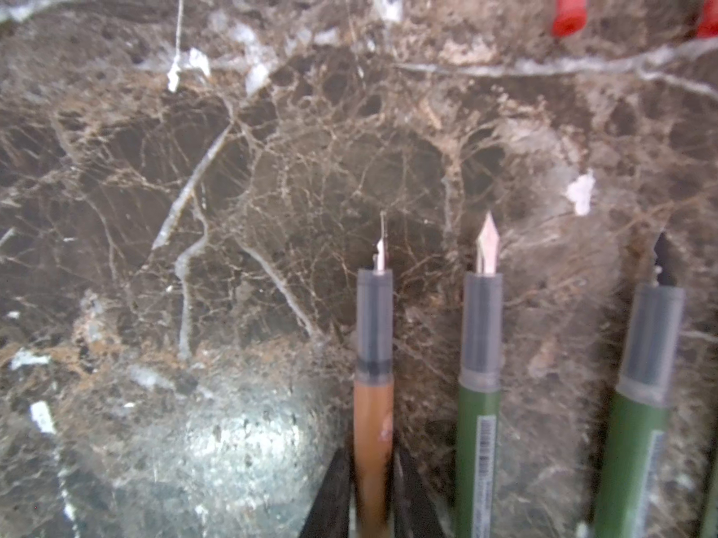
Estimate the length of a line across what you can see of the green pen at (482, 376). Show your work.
Actual size ≈ 1.1 cm
Endpoints: (460, 375), (499, 377)
Apparent size = √((499 - 460)² + (377 - 375)²) = 39 px
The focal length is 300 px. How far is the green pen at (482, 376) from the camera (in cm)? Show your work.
Distance = focal length × actual size / apparent size = 300 × 1.1 / 39 = 8.5 cm
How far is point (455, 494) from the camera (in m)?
0.092
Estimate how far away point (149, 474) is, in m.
0.103
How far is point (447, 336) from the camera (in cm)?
9.5
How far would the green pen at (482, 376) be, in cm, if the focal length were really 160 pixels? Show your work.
Distance = focal length × actual size / apparent size = 160 × 1.1 / 39 = 4.5 cm
